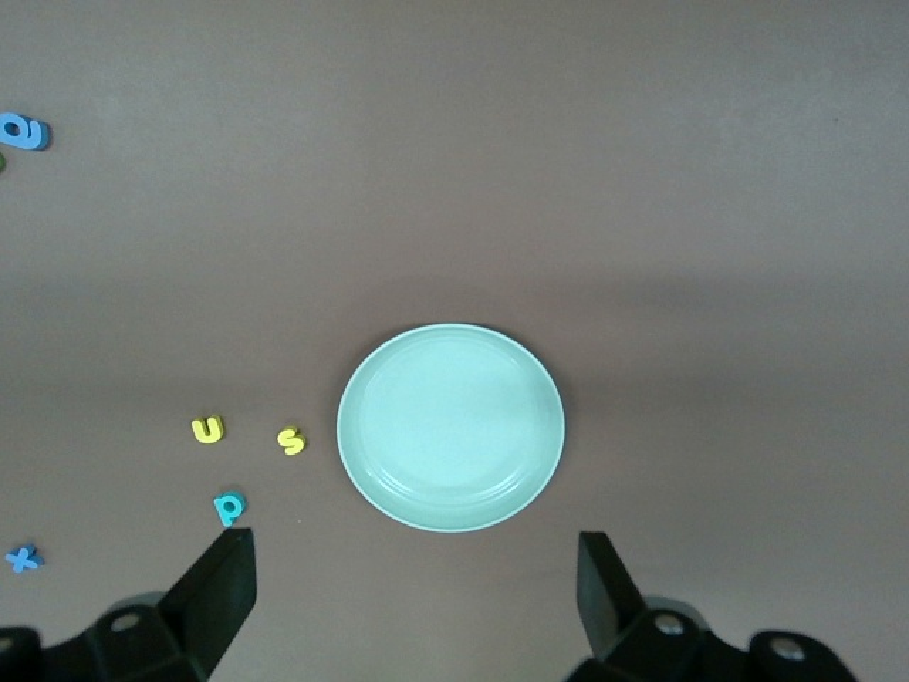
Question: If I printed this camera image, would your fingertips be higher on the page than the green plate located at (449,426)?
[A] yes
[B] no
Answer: B

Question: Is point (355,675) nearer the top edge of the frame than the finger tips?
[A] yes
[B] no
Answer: B

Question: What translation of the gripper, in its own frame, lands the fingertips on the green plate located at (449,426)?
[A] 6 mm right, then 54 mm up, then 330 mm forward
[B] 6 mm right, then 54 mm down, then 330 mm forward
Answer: B

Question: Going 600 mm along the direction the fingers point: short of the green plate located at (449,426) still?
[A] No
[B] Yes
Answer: A

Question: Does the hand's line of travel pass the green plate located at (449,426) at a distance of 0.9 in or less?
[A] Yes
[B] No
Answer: B

